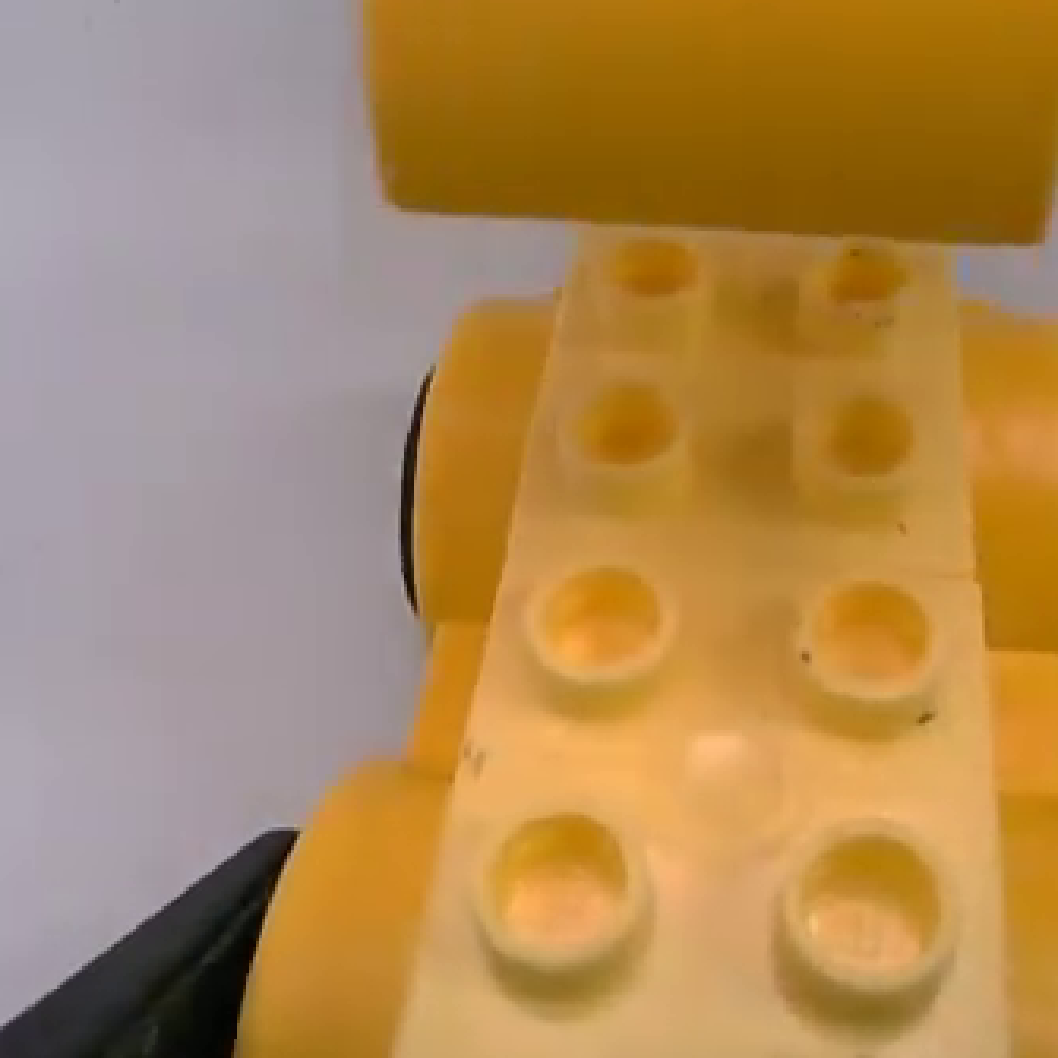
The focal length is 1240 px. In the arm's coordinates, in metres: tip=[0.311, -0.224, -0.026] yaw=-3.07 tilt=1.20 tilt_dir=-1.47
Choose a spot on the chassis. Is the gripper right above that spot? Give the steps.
Chassis: at (724, 753)
Going straight down, the gripper lands at: (725, 892)
Gap right in the image ≈ 0.002 m
Gap up in the image ≈ -0.002 m
Image right, in the arm's axes = (cos(yaw), sin(yaw)) = (cos(-3.07), sin(-3.07)) = (-0.997, -0.072)
Image up, in the arm's axes = (-sin(yaw), cos(yaw)) = (0.072, -0.997)
Move = gap right × image right + gap up × image up = 0.002 × (-0.997, -0.072) + (-0.002) × (0.072, -0.997) = (-0.002, 0.002) m
New position = tip + move = (0.311, -0.224) + (-0.002, 0.002) = (0.309, -0.222) m
Length of the move = √((-0.002)² + 0.002²) = 0.003 m
Lined up (within 0.02 m)? 0.003 < 0.02, so yes
